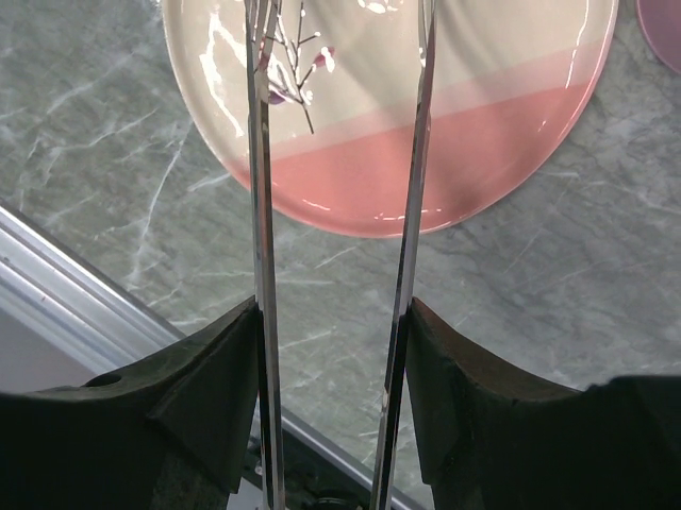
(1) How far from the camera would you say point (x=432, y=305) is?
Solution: 27.1 cm.
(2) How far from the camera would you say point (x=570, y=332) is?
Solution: 26.3 cm.
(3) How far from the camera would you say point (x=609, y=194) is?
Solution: 22.3 cm.
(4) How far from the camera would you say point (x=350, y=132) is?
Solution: 22.3 cm.
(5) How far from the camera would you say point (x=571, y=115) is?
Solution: 19.5 cm.
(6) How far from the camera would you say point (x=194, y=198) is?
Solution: 26.5 cm.
